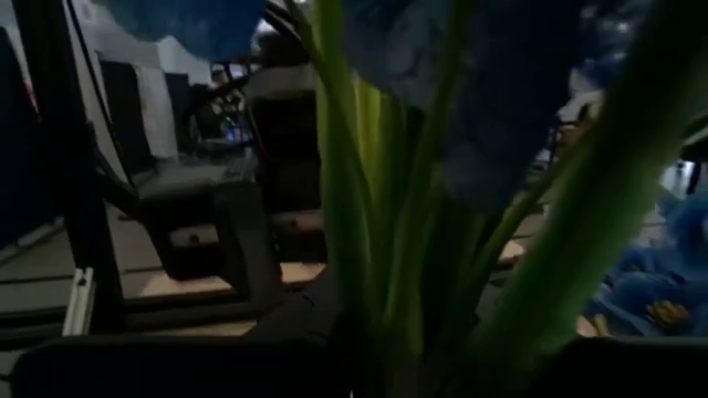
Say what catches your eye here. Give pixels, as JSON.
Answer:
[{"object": "green stems", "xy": [409, 221]}]

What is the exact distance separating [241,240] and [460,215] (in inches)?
6.47

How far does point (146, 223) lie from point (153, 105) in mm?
5147

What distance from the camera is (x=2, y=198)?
2848 millimetres

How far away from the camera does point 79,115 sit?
41.6cm

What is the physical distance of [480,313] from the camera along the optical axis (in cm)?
6.9

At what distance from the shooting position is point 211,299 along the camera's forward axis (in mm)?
559

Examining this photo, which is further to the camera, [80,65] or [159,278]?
[159,278]

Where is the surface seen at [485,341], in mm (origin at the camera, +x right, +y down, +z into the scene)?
(23, 25, 65)

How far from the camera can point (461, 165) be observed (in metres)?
0.06

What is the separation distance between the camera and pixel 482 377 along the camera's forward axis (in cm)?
6.6

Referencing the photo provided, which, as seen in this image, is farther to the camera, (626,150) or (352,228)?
(352,228)

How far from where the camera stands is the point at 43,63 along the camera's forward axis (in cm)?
39.0

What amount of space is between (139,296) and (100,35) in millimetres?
4986

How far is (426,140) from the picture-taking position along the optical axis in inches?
2.55

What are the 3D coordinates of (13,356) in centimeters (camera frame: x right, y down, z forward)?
(-44.1, 20.0, 46.0)

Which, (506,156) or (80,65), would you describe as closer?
(506,156)

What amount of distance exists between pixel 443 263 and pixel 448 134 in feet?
0.08
